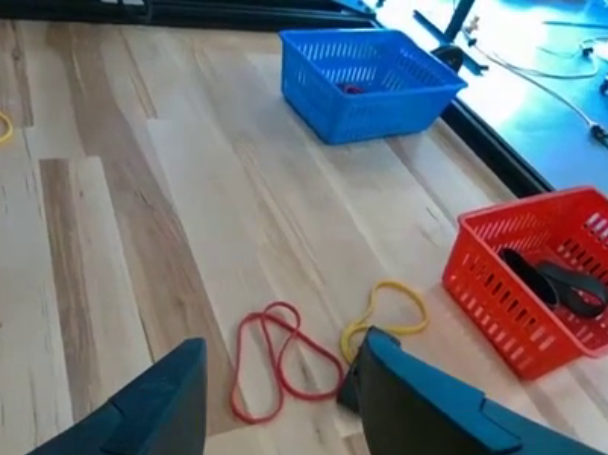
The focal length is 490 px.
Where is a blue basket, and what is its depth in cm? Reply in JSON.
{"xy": [369, 59], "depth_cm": 51.8}
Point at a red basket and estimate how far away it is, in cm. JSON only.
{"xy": [567, 228], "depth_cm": 38.9}
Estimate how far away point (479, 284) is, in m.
0.319
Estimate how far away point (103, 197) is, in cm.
34.4
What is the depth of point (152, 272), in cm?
31.0
